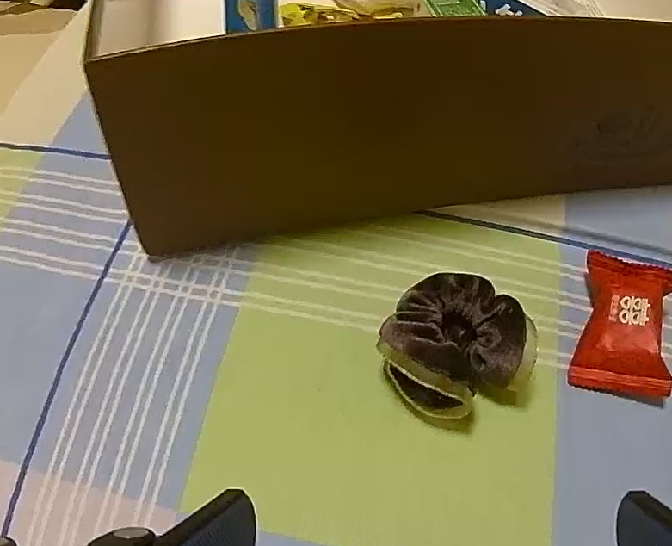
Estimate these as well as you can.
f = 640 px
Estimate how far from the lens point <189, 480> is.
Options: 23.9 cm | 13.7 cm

23.9 cm

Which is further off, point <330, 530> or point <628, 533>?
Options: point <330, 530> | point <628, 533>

point <330, 530>

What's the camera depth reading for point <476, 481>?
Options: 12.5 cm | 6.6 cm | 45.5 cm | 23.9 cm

23.9 cm

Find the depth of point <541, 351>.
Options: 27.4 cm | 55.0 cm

27.4 cm

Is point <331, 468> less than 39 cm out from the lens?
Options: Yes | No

Yes

